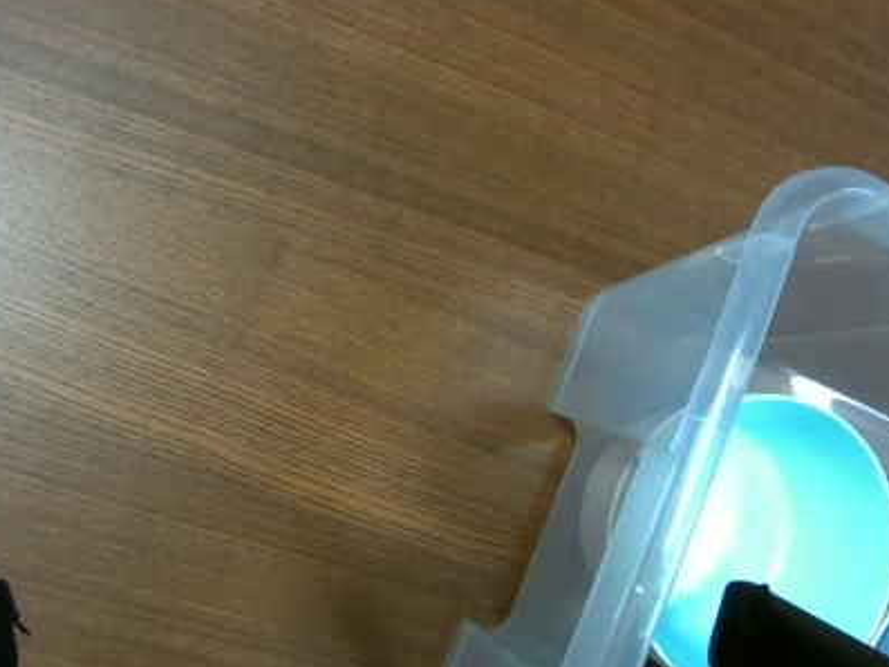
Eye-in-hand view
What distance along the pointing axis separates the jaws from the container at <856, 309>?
around 18.7 cm

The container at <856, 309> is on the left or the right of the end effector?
right

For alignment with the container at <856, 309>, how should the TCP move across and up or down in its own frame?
right 18.7 cm, down 3.2 cm

